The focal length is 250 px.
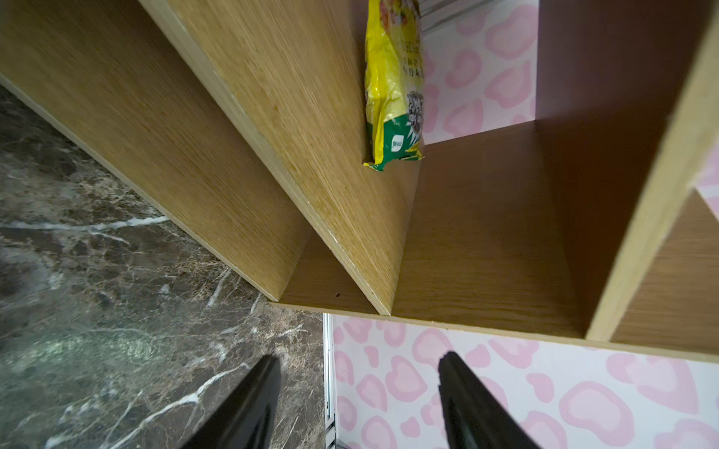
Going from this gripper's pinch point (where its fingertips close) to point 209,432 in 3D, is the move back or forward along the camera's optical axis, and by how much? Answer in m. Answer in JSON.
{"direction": "back", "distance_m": 0.034}

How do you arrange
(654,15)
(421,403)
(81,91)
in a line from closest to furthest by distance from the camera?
(654,15), (81,91), (421,403)

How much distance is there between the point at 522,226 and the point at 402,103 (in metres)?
0.156

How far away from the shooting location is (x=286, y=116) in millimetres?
135

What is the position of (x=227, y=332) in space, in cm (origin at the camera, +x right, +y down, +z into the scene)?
(-14.4, 11.0, 28.0)

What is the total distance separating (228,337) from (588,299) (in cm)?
32.1

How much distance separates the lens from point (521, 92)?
1.250 ft

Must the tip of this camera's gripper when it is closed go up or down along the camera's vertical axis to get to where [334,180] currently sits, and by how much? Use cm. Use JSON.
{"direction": "up", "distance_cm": 8.0}

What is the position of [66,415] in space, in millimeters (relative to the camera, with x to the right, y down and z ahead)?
(-203, 124, 176)

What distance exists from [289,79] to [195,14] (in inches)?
1.90

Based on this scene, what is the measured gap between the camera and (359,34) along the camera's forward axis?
217 mm

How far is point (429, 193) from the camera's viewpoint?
1.052 feet

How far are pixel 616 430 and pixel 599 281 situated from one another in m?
0.354

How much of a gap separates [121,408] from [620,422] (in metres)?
0.549

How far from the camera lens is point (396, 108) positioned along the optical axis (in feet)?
0.663

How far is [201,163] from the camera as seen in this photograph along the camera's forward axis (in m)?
0.245

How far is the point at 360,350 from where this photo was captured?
1.632 feet

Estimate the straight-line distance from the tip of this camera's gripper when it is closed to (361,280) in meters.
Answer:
0.108

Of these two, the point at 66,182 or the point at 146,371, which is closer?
the point at 66,182

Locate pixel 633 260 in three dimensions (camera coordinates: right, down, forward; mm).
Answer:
(120, 14, 109)

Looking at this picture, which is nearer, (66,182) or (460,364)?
(460,364)

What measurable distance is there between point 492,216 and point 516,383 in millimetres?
274

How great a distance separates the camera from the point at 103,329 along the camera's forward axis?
0.194 meters

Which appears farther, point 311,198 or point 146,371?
point 146,371

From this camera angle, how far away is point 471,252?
0.245 m

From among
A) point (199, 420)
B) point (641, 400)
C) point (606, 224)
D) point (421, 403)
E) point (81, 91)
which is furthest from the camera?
point (421, 403)

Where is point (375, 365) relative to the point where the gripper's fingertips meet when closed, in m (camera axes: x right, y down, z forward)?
(0.035, 0.199, 0.386)
